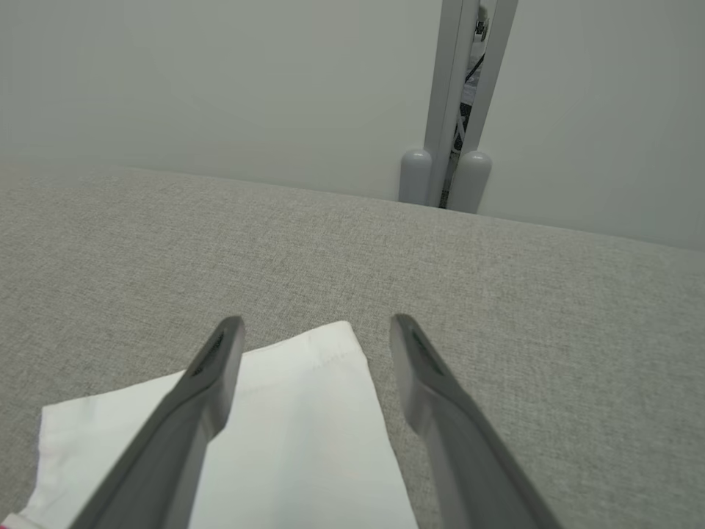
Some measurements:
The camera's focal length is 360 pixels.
The distance between the camera and the point at column 366, row 180 comes out to fifty-two centimetres.
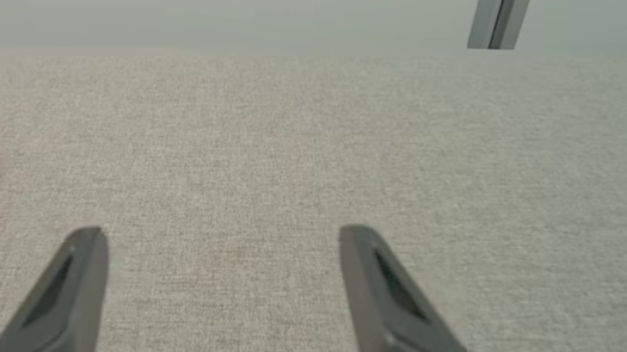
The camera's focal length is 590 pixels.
The distance between the camera and the point at column 372, row 5 comes out to seventy-one centimetres.
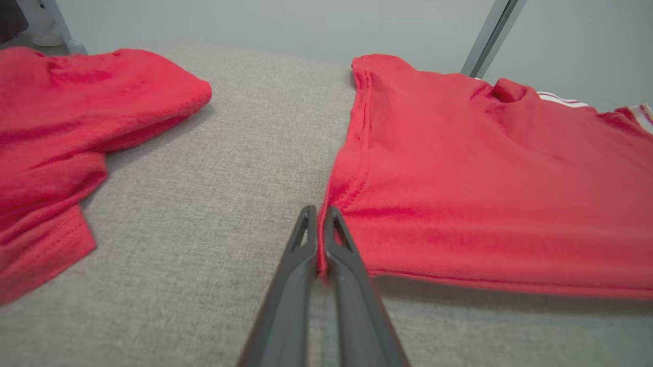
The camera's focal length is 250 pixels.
The distance between the camera and the point at column 435, row 219 comes out to fourteen centimetres.
